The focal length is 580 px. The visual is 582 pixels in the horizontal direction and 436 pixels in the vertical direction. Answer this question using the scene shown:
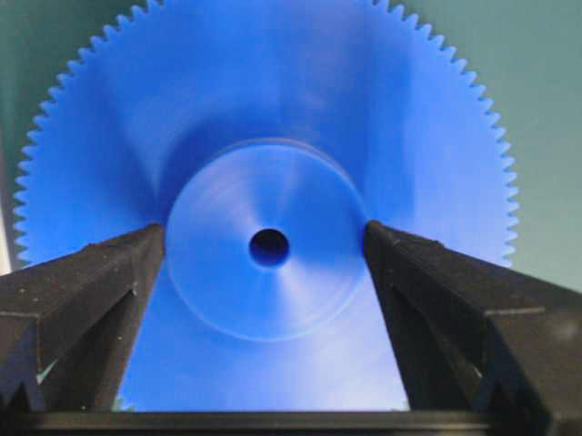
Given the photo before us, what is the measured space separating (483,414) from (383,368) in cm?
11.0

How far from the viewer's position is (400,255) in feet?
0.437

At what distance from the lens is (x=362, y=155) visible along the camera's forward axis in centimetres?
17.5

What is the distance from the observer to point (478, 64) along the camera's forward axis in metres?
0.182

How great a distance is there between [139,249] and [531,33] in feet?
0.447

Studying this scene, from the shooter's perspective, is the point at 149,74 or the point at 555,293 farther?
the point at 149,74

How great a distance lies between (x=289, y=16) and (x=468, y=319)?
10.4 cm

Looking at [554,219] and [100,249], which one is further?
[554,219]

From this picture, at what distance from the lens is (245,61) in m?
0.166

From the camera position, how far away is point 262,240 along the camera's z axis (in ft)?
0.582

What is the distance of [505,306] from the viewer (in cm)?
9.6

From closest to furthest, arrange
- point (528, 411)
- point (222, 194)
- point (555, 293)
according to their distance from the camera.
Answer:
point (528, 411), point (555, 293), point (222, 194)

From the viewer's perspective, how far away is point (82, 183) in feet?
0.565

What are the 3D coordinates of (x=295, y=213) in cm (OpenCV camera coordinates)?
(0.4, 0.0, 16.7)

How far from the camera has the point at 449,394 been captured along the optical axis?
0.402 feet

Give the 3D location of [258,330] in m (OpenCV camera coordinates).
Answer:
(-0.007, 0.035, 0.175)

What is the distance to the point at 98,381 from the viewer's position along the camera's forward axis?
0.127 m

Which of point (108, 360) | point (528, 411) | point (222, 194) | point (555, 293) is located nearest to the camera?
point (528, 411)

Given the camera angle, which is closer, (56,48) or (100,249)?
(100,249)

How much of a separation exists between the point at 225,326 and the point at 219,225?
1.26 inches

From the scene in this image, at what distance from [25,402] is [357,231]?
10.3cm

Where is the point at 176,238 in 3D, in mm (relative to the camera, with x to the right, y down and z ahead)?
(-30, 7, 167)

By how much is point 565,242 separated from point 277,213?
0.104 meters
